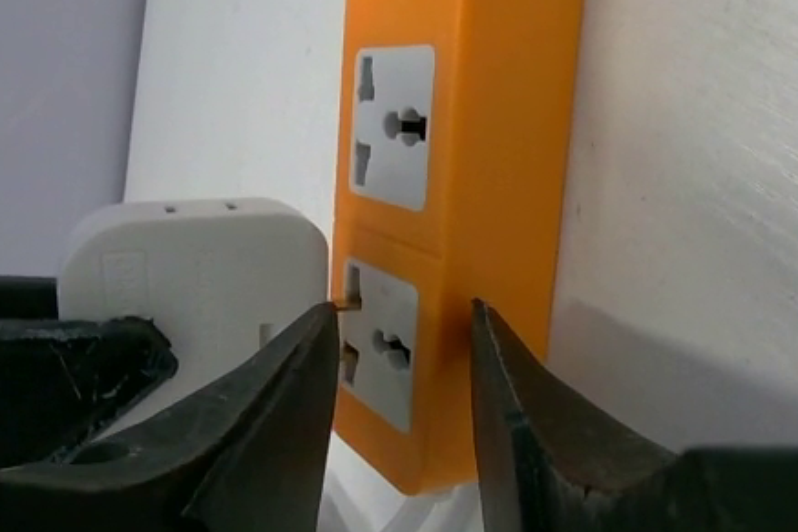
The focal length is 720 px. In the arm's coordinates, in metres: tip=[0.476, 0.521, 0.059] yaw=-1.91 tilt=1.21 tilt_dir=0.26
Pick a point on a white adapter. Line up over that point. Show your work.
White adapter: pixel (223, 271)
Going straight down, the gripper lands at: (408, 319)
Error right in the image ≈ -0.019 m
Error up in the image ≈ 0.010 m
Image right, in the arm's axes = (cos(yaw), sin(yaw)) = (cos(-1.91), sin(-1.91)) = (-0.333, -0.943)
Image up, in the arm's axes = (-sin(yaw), cos(yaw)) = (0.943, -0.333)
Move = error right × image right + error up × image up = -0.019 × (-0.333, -0.943) + 0.010 × (0.943, -0.333) = (0.016, 0.015) m
New position = tip + move = (0.476, 0.521) + (0.016, 0.015) = (0.492, 0.536) m
Length of the move = √(0.016² + 0.015²) = 0.022 m
Lined up before the move (within 0.02 m)? 0.022 ≥ 0.02, so no
